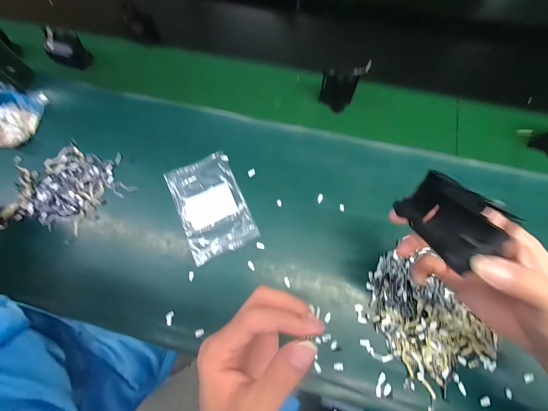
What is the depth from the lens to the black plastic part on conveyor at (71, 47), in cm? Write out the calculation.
Edges: (43, 43), (93, 57)
Physical size across the view: about 9.8 cm
Size in pixels = sqrt((93 - 43)^2 + (57 - 43)^2) = 52 px
Focal length: about 240 px
Depth = focal length * physical size / size in pixels = 240 * 9.8 / 52 = 45.2 cm
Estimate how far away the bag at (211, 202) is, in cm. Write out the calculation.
Edges: (191, 164), (228, 251)
Physical size across the view: about 14.3 cm
Size in pixels = sqrt((228 - 191)^2 + (251 - 164)^2) = 95 px
Depth = focal length * physical size / size in pixels = 240 * 14.3 / 95 = 36.1 cm
